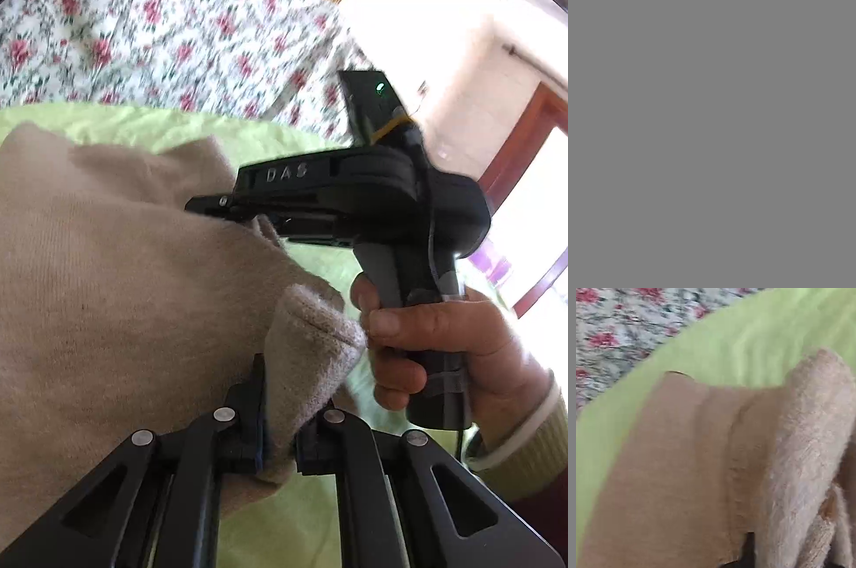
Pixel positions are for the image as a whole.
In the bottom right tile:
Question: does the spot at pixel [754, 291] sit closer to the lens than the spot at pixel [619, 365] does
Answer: yes

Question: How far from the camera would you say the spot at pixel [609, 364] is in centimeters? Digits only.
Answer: 54.5

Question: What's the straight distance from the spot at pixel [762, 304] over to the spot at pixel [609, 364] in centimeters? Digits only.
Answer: 35.1

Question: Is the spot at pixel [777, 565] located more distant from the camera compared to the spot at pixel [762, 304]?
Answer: no

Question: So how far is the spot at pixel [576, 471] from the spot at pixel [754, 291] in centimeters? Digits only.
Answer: 44.0

